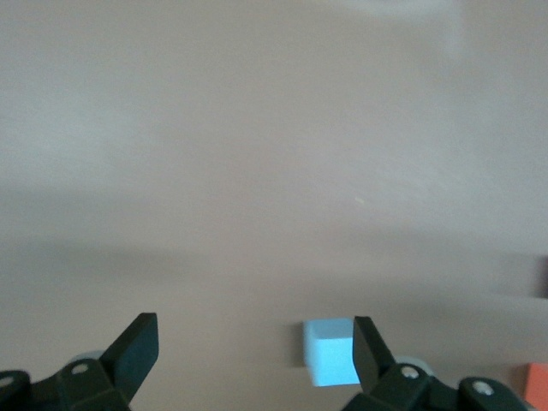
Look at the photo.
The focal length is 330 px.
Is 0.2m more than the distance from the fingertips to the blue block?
No

